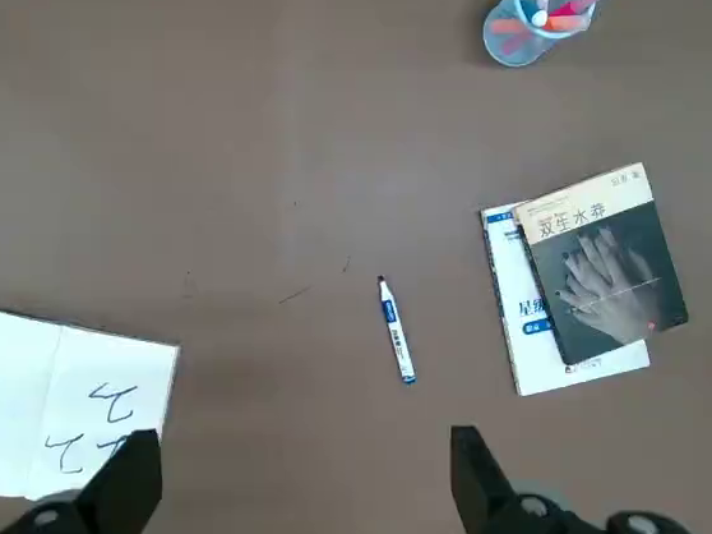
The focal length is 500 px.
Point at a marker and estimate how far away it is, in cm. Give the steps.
Location: (388, 302)
Endpoints: (381, 277), (411, 384)
Size in the image = sqrt((411 - 381)**2 + (384 - 277)**2) = 111 px
Real size ~ 13.7 cm
Distance = focal length * real size / size in the image = 500 * 13.7 / 111 = 61.7 cm
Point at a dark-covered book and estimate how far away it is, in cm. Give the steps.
Location: (595, 235)
Endpoints: (577, 184), (629, 343)
Size in the image = sqrt((629 - 577)**2 + (343 - 184)**2) = 167 px
Real size ~ 20.8 cm
Distance = focal length * real size / size in the image = 500 * 20.8 / 167 = 62.3 cm
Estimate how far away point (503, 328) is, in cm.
62.3
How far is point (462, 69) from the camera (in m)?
0.613
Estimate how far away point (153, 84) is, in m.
0.593
